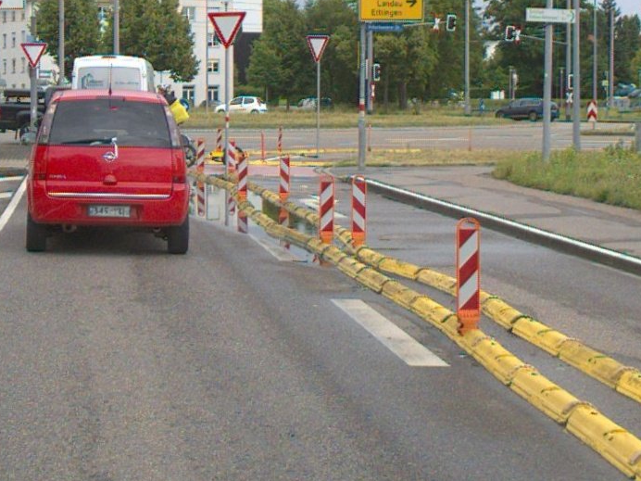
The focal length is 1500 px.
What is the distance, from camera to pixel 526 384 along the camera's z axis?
27.5 ft

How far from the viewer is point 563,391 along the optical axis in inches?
311

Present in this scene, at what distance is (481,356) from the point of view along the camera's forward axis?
369 inches

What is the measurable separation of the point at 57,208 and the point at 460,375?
6667 millimetres

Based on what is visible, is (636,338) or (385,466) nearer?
(385,466)

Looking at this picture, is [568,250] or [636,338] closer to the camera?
[636,338]

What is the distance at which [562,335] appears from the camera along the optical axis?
9740 mm

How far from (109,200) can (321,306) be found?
13.0 ft

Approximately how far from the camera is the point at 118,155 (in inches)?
579

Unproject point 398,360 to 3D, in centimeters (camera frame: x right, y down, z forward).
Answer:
(46, 68, 913)

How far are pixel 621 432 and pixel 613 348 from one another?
2.85 m

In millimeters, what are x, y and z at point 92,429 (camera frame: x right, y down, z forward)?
(-1052, 831, 6905)

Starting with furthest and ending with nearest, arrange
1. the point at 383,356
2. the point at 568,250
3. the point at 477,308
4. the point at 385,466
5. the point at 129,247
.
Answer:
the point at 568,250
the point at 129,247
the point at 477,308
the point at 383,356
the point at 385,466

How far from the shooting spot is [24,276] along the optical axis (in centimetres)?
1268

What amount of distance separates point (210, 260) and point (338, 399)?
677cm

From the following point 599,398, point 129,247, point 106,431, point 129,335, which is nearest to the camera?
point 106,431

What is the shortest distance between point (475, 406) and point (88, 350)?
2531mm

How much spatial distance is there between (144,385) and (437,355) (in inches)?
83.9

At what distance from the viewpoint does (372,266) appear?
1349 cm

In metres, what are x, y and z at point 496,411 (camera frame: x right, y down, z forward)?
(0.87, 0.81, 7.75)

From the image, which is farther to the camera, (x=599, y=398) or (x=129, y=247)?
(x=129, y=247)

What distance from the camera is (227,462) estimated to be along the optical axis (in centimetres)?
652

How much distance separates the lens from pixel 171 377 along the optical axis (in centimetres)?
828
